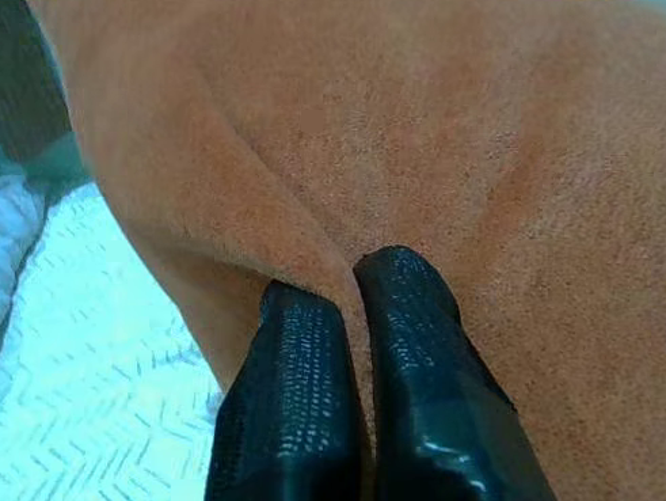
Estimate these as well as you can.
the white zigzag-patterned sheet at 83,375 distance from lens:
0.515 m
the point at 158,147 z distance from camera:
0.111 m
the point at 525,238 camera range:
0.103 m
farther object (the point at 61,323 | the point at 619,489):
the point at 61,323
the point at 299,35 vs the point at 598,185 nearer:
the point at 598,185
direct distance the point at 619,489–the white zigzag-patterned sheet at 83,375:
0.524 m
